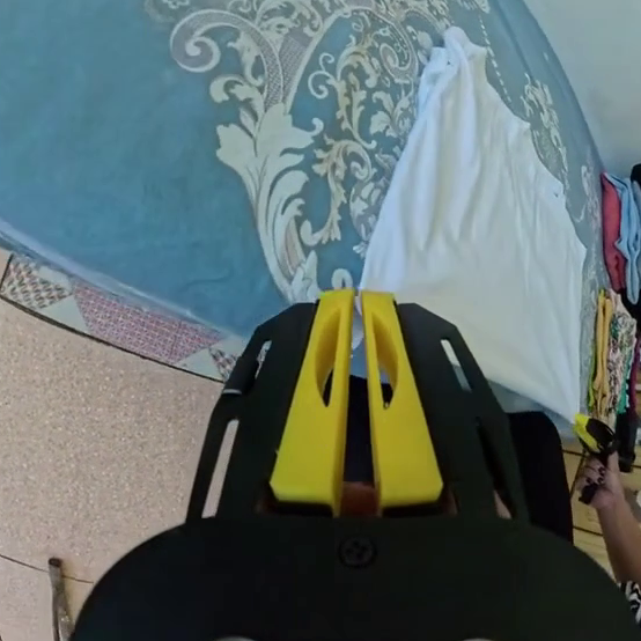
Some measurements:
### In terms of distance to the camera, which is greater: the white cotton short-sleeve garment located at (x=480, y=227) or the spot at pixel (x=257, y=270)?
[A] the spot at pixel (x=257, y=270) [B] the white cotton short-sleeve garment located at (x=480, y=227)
B

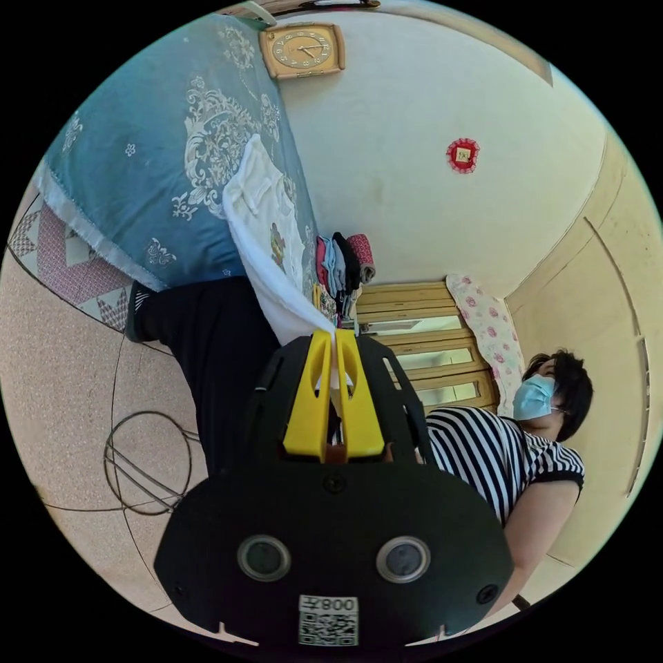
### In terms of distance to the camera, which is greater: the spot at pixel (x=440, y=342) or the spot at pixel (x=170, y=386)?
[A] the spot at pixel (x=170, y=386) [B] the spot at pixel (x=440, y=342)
B

